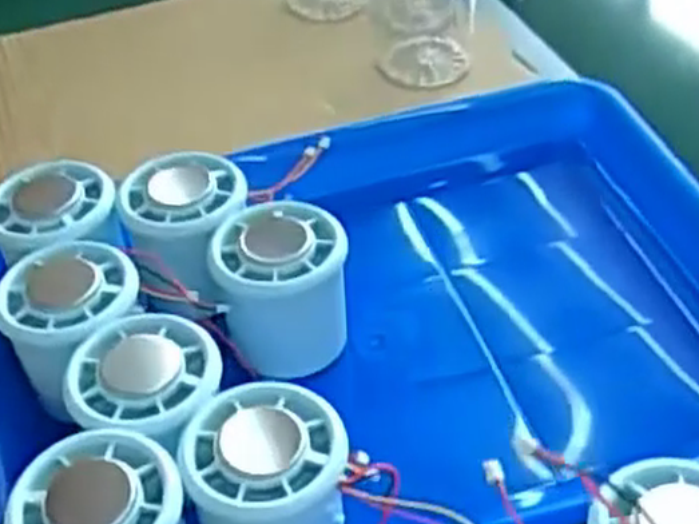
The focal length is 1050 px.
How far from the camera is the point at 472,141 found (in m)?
0.54

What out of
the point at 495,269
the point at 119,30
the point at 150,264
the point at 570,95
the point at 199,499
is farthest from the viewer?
the point at 119,30

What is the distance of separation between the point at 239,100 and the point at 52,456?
0.41m

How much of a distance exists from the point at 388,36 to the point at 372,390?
285 millimetres

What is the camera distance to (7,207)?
17.88 inches

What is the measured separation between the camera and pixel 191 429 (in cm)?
36.4

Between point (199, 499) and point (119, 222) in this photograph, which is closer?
point (199, 499)

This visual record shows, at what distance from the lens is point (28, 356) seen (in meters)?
0.41

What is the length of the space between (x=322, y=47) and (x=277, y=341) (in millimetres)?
289

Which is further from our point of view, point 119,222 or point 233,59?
point 233,59

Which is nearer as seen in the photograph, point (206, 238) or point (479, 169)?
point (206, 238)

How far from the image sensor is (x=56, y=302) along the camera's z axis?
1.360 ft

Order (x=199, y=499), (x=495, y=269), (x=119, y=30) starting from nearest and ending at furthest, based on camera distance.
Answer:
(x=199, y=499) < (x=495, y=269) < (x=119, y=30)

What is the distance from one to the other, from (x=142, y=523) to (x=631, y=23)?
100.7 centimetres

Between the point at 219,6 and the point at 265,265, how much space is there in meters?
0.30

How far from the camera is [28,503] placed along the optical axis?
346 mm

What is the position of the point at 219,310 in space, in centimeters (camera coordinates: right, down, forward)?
(-5.1, 1.9, 41.7)

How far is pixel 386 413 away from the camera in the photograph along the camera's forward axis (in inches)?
17.62

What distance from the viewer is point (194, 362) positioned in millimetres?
389

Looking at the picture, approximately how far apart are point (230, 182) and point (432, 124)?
0.395 ft

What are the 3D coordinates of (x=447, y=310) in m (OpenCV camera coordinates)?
(0.044, 0.022, 0.478)

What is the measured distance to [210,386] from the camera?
380 mm

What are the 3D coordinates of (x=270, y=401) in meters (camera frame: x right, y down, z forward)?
(-0.028, 0.049, 0.369)
